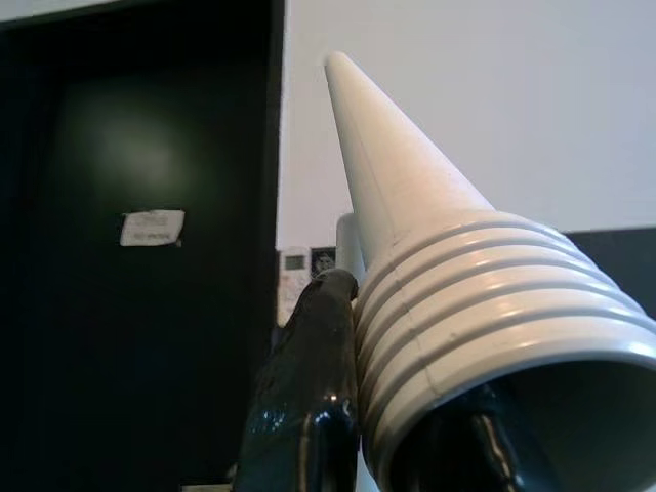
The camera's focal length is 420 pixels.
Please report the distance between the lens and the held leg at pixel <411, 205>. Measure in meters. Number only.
0.088
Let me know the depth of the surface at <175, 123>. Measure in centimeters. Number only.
94.9
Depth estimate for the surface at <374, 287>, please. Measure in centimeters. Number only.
7.1
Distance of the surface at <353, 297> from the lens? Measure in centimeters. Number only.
7.6
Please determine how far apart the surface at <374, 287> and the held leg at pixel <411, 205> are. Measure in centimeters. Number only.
2.5
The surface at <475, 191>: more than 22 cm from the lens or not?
No.
